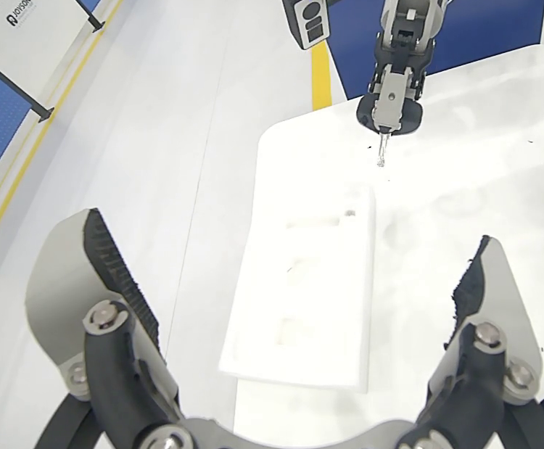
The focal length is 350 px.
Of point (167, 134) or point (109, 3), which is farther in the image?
point (109, 3)

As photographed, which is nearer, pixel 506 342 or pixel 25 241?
pixel 506 342

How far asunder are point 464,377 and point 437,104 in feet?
2.112

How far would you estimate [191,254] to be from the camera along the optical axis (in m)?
1.558

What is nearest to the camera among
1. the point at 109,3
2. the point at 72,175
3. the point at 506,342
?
the point at 506,342

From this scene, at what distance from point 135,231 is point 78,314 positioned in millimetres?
1851

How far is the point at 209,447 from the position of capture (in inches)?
2.46

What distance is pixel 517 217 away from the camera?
0.445 metres

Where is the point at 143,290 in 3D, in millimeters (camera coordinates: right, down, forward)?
(-568, 292, 1579)

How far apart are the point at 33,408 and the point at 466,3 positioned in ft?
6.696

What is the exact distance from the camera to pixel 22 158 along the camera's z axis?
9.742ft

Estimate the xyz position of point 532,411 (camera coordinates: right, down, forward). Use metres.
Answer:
(0.061, 0.044, 0.074)

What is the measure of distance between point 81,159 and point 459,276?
8.687 feet

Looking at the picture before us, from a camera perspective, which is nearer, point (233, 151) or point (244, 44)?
point (233, 151)

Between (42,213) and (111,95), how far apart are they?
3.637ft

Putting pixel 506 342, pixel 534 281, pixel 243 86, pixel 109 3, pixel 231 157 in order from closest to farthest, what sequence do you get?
pixel 506 342
pixel 534 281
pixel 231 157
pixel 243 86
pixel 109 3

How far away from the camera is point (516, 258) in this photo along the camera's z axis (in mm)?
420

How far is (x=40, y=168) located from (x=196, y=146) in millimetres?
1554

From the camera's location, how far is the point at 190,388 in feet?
4.052

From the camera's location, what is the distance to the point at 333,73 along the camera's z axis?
179.0 centimetres

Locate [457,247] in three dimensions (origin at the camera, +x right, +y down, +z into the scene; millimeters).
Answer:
(257, 32, 461)

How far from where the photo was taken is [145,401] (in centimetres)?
7.3

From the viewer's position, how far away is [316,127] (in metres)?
0.715
